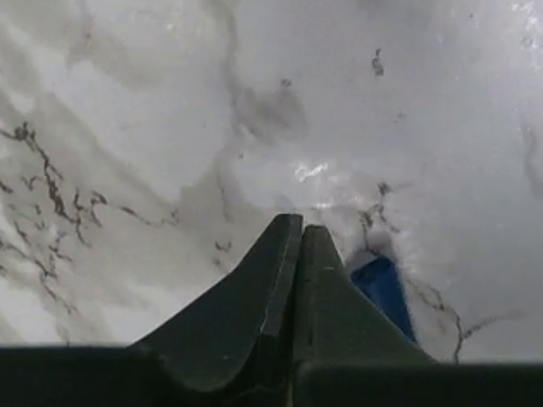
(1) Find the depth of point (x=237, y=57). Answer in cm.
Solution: It's about 16.0cm away.
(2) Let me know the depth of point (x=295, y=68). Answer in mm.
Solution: Its depth is about 160mm.
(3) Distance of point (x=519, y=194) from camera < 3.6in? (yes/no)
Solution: No.
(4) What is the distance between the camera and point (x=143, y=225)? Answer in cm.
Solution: Roughly 18.5cm.
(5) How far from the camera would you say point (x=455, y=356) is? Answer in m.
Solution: Around 0.198m.
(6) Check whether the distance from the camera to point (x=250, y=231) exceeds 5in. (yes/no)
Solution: Yes.
